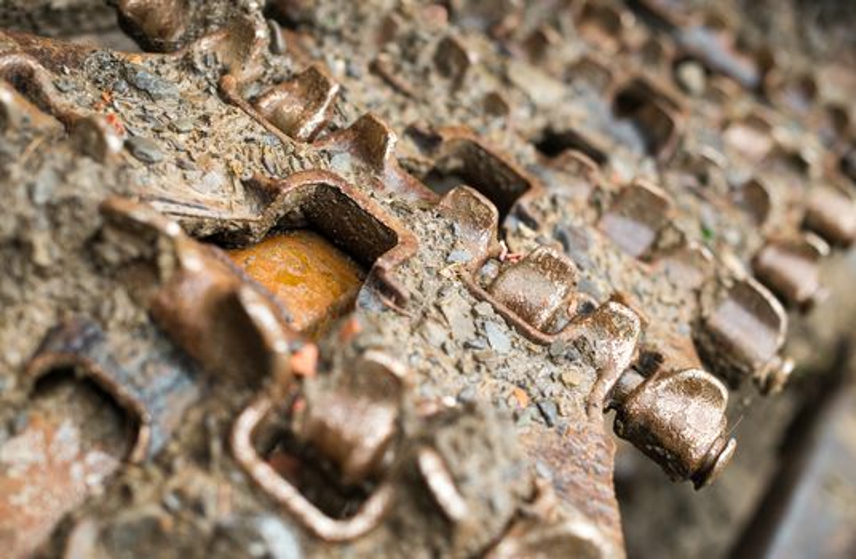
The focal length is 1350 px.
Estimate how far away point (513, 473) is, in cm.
41.6
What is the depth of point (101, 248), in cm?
42.4
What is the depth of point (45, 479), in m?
0.416
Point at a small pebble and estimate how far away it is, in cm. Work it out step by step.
Pixel: (152, 83)
Edge pixels: (128, 72), (178, 95)
Size in pixels = √((178 - 128)² + (95 - 72)²) = 55 px
True size ≈ 2.0 cm
Distance from the camera = focal length × true size / size in pixels = 1350 × 2.0 / 55 = 49.1 cm
